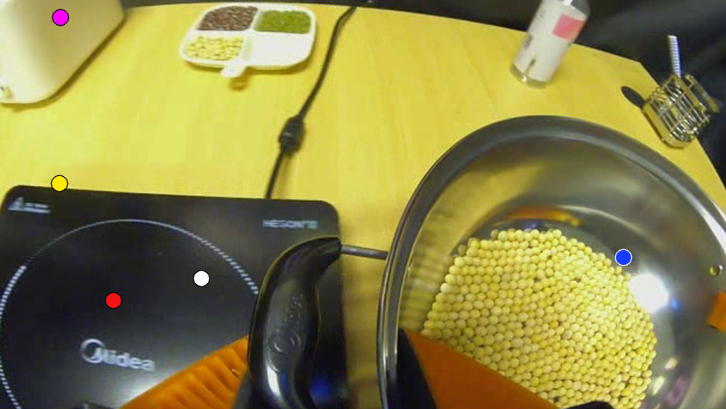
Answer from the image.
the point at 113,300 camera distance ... 186 mm
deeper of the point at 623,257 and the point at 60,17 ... the point at 60,17
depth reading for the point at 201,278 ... 207 mm
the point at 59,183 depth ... 271 mm
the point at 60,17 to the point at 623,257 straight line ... 592 mm
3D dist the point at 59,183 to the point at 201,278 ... 209 mm
